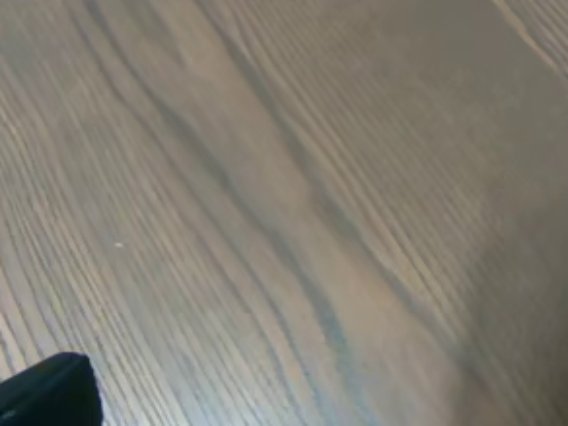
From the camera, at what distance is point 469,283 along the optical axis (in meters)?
0.38

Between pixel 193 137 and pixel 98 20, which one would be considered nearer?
pixel 193 137

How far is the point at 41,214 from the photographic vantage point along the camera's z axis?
0.43m

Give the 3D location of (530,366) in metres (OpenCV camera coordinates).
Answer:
(0.143, 0.090, 0.356)

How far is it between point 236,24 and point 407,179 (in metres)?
0.18

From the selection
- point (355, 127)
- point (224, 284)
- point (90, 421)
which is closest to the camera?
point (90, 421)

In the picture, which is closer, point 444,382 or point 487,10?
point 444,382

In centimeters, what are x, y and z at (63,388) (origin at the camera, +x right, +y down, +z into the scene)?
(-3.0, 2.4, 9.5)

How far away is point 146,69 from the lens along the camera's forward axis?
47.3 cm

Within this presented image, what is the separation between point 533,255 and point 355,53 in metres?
0.19

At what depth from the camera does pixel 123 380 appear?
385 millimetres

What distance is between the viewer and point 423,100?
436mm

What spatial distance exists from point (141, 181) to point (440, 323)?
0.705ft

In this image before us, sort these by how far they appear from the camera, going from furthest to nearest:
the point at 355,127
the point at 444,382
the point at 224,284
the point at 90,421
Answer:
the point at 355,127, the point at 224,284, the point at 444,382, the point at 90,421

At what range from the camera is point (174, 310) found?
39.8 centimetres

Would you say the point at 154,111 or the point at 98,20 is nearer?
the point at 154,111

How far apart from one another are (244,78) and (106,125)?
0.327 feet

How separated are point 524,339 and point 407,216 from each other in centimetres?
10.3

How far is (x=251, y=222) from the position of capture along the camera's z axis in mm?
414

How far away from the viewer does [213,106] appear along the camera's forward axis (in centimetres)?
45.3

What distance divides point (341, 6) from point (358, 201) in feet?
0.54

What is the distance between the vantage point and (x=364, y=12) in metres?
0.47

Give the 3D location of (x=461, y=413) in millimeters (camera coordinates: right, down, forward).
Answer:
(100, 112, 352)
